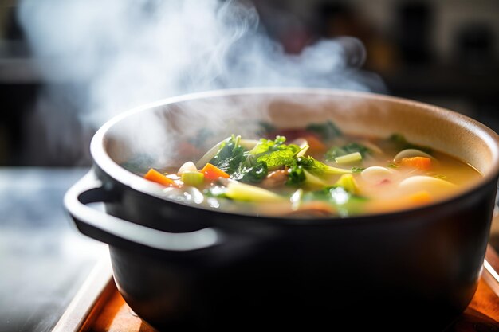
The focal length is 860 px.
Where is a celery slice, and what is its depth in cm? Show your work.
Position in the image: (249, 193)
Edge pixels: (225, 189), (283, 198)
Span in the image = sqrt((283 - 225)^2 + (198 - 189)^2) = 59 px
True span: about 3.4 cm
Distance = focal length * true span / span in the image = 860 * 3.4 / 59 = 49.6 cm
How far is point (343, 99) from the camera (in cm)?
66.7
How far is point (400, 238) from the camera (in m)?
0.429
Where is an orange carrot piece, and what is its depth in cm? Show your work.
Position in the image: (159, 178)
Edge pixels: (147, 173), (176, 185)
Span in the image = sqrt((176 - 147)^2 + (185 - 173)^2) = 31 px
True span: about 2.0 cm
Distance = focal length * true span / span in the image = 860 * 2.0 / 31 = 55.5 cm
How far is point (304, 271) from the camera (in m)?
0.426
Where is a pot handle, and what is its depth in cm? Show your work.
Position in the image: (123, 227)
Edge pixels: (64, 200), (212, 246)
Span in the image = sqrt((212 - 64)^2 + (246 - 200)^2) = 155 px
True span: about 8.0 cm
Distance = focal length * true span / span in the image = 860 * 8.0 / 155 = 44.4 cm
